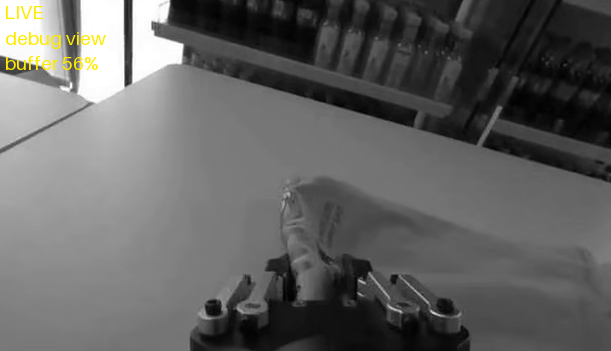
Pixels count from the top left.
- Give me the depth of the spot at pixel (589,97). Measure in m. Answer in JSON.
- {"estimate_m": 0.934}
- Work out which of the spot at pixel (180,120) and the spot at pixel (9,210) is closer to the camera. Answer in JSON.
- {"estimate": "spot at pixel (9,210)"}
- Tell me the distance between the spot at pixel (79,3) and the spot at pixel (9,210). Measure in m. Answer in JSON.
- {"estimate_m": 1.848}
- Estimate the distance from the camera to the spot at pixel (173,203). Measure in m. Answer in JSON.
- {"estimate_m": 0.257}
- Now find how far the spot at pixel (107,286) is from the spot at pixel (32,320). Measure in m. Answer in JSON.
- {"estimate_m": 0.036}
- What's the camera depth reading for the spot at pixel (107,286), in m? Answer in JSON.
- {"estimate_m": 0.192}
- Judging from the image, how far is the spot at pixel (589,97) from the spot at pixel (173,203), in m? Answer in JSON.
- {"estimate_m": 1.102}
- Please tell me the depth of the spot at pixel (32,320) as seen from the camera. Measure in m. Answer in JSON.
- {"estimate_m": 0.168}
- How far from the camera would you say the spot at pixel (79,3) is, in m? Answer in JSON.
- {"estimate_m": 1.619}
